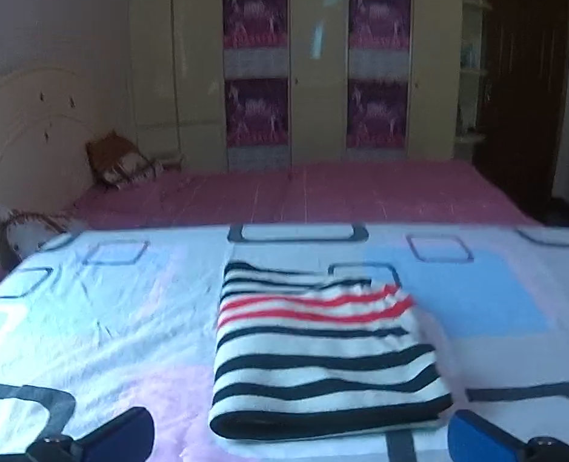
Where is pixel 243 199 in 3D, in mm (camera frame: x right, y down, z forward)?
(-166, -131, 1818)

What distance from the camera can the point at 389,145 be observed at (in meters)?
2.760

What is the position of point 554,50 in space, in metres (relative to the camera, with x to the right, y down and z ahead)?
(2.103, -1.536, 2.864)

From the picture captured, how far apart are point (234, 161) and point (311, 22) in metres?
0.983

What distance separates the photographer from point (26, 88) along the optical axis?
4.313 ft

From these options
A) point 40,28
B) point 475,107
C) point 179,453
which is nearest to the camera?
point 179,453

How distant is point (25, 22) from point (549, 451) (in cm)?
182.0

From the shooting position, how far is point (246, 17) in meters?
2.428

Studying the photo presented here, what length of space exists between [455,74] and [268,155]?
4.355ft

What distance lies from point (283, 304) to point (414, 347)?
157mm

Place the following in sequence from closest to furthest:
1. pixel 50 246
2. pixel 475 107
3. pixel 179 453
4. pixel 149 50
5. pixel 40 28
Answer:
1. pixel 179 453
2. pixel 50 246
3. pixel 40 28
4. pixel 149 50
5. pixel 475 107

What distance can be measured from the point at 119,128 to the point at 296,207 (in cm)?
118.4

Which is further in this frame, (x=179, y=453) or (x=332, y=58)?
(x=332, y=58)

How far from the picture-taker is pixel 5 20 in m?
1.188

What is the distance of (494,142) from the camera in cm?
313.3

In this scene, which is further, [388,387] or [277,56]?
[277,56]

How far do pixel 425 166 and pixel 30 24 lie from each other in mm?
1970

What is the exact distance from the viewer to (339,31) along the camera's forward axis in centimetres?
248.8

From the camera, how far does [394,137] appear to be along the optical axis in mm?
2744

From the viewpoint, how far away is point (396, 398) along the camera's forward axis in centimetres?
36.9

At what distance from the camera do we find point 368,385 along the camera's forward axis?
0.390 metres

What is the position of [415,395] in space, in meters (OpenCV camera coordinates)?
(0.120, 0.147, 0.371)

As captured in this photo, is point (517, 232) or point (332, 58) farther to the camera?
point (332, 58)
